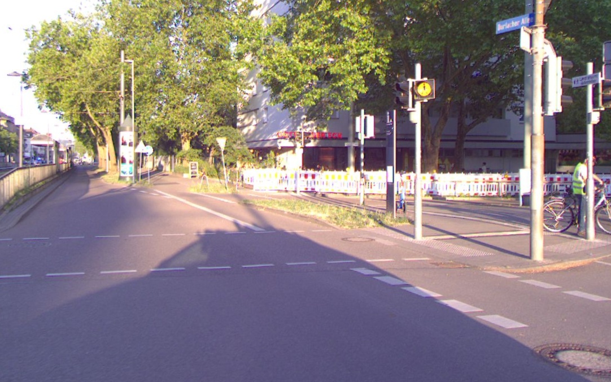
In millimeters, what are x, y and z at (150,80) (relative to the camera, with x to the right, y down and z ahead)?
(-13032, -8862, 45486)

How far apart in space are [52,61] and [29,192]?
4238 centimetres

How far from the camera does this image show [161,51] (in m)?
42.9

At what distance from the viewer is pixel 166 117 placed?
4801 cm

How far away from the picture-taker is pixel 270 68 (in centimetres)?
2856

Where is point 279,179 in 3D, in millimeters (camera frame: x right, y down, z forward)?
(-1582, -667, 33516)

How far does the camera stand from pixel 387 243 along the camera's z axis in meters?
11.1

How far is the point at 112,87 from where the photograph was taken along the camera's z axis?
5552cm

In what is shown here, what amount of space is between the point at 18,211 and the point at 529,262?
1297 centimetres

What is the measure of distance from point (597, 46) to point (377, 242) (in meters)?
16.0

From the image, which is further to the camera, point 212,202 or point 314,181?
point 314,181

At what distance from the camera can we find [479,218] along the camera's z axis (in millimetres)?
14781

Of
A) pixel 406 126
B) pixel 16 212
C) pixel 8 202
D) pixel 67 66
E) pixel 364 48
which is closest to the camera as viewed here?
pixel 16 212

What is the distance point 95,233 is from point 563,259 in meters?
8.91

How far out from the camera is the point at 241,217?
1548cm

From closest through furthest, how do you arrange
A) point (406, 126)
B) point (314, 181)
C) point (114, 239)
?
point (114, 239)
point (314, 181)
point (406, 126)

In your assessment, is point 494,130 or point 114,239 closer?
point 114,239

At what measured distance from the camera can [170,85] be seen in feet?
156

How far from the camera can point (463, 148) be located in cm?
4331

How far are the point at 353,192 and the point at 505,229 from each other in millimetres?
15799

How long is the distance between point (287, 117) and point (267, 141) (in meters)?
2.74

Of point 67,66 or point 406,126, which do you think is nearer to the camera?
point 406,126

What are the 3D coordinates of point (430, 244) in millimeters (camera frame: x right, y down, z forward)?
(2297, 965, 10919)
